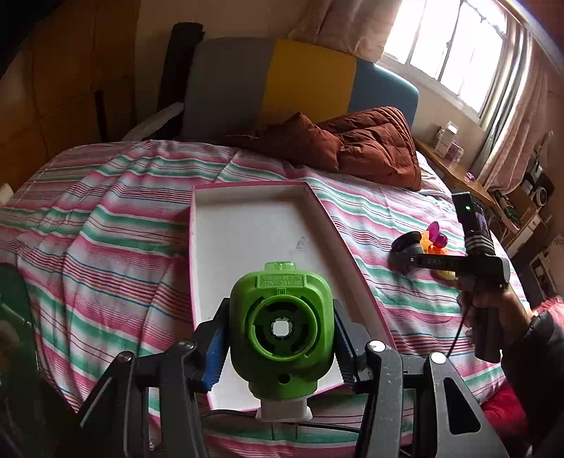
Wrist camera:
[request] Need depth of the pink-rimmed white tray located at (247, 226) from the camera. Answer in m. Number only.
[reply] 0.305
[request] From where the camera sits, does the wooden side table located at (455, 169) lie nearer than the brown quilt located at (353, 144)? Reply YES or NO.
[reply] NO
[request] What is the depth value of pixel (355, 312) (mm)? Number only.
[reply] 242
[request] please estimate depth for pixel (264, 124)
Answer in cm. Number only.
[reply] 87.1
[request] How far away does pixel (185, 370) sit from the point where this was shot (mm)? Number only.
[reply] 62
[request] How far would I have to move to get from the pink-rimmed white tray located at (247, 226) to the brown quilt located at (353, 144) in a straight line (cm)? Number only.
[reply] 37.9
